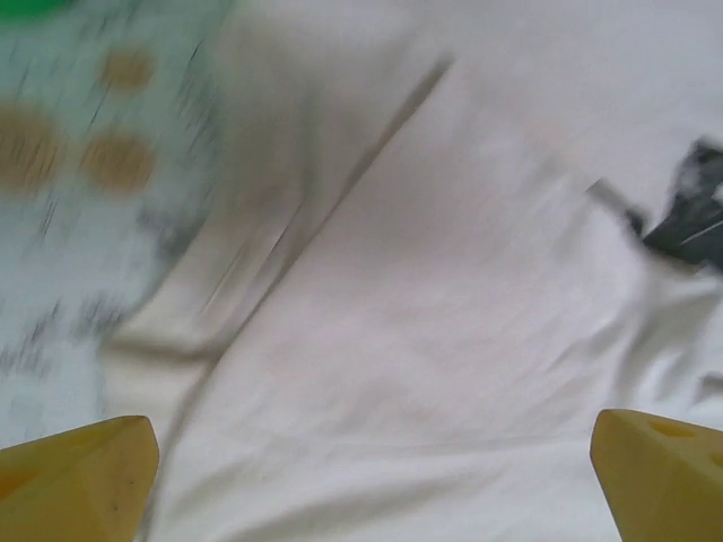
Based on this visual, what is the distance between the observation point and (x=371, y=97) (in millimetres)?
200

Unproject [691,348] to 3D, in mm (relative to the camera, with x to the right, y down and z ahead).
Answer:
(171, 40, 228)

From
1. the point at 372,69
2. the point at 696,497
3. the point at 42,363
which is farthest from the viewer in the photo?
the point at 372,69

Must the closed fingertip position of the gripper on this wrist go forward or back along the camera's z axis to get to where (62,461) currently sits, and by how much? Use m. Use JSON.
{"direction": "back", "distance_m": 0.023}

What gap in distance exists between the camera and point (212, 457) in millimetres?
185

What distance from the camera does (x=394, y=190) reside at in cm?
20.2

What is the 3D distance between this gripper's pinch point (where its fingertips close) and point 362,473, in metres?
0.117

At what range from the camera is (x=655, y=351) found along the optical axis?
8.84 inches

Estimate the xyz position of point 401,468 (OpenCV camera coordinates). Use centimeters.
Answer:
(1.6, 8.9, 19.9)

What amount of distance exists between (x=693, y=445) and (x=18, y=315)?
0.716 feet

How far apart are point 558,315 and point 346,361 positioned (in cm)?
10.7

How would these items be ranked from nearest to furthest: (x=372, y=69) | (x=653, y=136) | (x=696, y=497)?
(x=696, y=497)
(x=372, y=69)
(x=653, y=136)

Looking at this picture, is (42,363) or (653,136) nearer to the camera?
(42,363)

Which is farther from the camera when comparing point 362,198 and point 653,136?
point 653,136

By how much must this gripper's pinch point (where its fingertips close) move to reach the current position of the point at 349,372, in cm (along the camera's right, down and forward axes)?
(-0.9, 1.0, 10.3)

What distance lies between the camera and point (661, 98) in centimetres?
22.8

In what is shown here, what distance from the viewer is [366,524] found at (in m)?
0.196

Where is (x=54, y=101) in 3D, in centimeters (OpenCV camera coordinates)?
(-12.6, -7.0, 17.7)

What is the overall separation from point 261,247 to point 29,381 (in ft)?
0.347

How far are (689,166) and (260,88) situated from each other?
8.73 inches

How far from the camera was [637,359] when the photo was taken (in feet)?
0.730

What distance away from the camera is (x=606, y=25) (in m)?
0.223

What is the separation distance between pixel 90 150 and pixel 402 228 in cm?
13.5

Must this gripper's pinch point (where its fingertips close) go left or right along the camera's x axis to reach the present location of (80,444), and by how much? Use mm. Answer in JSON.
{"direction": "left", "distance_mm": 52}

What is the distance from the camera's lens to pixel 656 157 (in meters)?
0.227

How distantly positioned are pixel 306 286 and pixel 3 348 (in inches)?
4.80
